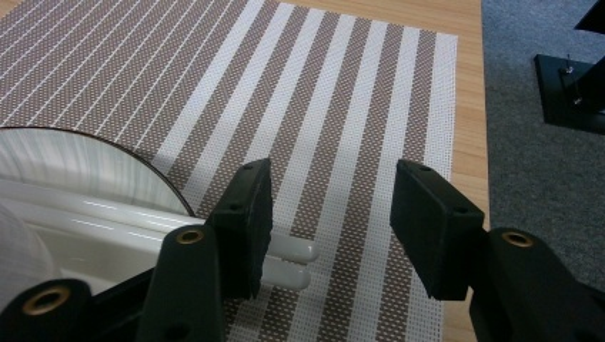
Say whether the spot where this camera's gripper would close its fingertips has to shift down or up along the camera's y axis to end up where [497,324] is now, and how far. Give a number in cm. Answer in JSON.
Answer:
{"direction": "down", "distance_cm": 2.4}

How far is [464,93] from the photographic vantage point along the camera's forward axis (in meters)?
0.19

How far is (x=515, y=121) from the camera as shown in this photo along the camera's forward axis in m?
0.94

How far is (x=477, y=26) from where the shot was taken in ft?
0.72

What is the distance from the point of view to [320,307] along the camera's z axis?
0.421ft

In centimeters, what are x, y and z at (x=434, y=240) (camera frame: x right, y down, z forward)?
(3.2, 1.7, 7.5)

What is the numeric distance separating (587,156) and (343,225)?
109.5 cm

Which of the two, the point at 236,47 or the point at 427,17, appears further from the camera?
the point at 427,17

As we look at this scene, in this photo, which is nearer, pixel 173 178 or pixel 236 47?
pixel 173 178

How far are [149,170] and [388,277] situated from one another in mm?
109

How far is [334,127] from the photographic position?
0.564 feet

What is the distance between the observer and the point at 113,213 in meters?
0.10

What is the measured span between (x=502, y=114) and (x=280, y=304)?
3.472 feet

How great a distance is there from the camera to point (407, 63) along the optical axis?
198 mm

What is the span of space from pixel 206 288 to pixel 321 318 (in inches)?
3.42

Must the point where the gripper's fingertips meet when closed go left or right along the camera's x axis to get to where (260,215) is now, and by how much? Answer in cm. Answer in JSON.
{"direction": "left", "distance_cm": 2.0}

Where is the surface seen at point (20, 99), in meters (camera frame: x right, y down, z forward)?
(-0.161, -0.041, 0.176)

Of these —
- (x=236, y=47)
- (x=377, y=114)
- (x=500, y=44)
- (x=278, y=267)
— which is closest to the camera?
(x=278, y=267)

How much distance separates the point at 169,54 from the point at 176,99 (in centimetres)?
3.8

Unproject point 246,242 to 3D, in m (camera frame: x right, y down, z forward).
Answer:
(-0.013, 0.017, 0.071)

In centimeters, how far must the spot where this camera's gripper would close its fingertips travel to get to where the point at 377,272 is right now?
5.1

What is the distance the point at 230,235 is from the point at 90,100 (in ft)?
0.52

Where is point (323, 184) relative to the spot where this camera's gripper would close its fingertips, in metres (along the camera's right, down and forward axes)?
(0.002, 0.000, 0.043)

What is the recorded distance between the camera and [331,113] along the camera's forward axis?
0.18 m

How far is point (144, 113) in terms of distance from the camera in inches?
6.83

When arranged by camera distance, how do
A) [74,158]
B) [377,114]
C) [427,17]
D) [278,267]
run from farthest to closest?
[427,17] → [377,114] → [74,158] → [278,267]

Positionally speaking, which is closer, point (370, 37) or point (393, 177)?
point (393, 177)
